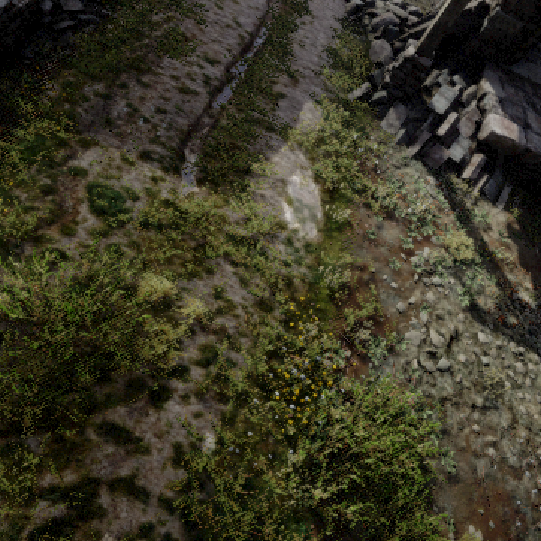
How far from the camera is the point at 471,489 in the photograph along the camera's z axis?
5.93 metres

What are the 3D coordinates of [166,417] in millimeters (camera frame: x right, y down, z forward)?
(-1021, 1490, 5140)

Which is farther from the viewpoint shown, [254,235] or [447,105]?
[447,105]

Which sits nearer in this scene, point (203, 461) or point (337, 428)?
point (203, 461)

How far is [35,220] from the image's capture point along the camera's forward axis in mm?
5626

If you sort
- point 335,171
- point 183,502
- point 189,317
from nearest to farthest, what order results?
point 183,502 → point 189,317 → point 335,171

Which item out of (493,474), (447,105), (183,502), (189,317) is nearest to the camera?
(183,502)

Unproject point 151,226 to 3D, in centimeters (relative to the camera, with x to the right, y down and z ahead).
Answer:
(-145, -57, 623)

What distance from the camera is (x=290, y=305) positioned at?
634cm

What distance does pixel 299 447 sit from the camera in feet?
17.4

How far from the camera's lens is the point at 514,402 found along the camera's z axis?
6.87 m

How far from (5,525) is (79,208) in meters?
3.28

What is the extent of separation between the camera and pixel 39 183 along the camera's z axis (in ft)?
19.7

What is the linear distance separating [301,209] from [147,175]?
2225 mm

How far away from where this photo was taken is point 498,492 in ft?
19.8

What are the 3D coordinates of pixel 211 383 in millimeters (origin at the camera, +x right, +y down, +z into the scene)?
(-603, 1212, 5385)

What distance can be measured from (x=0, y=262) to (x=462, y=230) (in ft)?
22.6

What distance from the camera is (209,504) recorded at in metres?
4.84

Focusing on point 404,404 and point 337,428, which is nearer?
point 337,428

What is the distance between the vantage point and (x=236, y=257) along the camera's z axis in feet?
21.0

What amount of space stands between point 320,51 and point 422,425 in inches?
290

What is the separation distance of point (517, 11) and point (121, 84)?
7.78 meters

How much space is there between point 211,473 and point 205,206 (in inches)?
131
